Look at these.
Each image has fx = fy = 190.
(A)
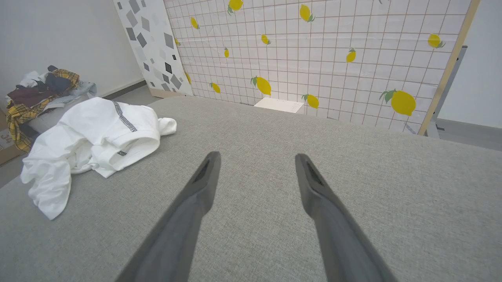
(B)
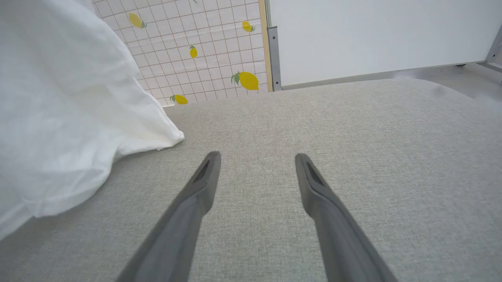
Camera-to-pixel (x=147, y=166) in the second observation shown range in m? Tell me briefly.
About 0.235 metres.
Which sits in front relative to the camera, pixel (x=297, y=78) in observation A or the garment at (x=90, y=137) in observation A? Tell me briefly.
The garment at (x=90, y=137) in observation A, by the look of it.
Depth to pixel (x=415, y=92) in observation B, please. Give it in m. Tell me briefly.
The depth is 0.312 metres.
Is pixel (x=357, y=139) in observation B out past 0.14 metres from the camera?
yes
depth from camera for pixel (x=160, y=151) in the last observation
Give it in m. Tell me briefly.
That's 0.255 metres.
